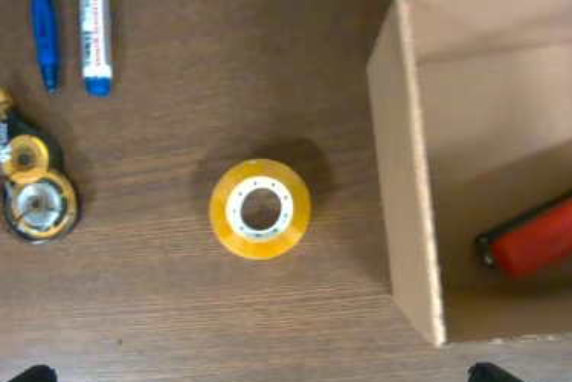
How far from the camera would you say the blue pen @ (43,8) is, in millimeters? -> 291 mm
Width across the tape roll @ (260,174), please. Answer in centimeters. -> 5.5 cm
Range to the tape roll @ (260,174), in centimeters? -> 27.1 cm
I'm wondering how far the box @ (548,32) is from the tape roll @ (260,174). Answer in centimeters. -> 16.6 cm
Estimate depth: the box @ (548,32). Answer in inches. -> 9.9 in
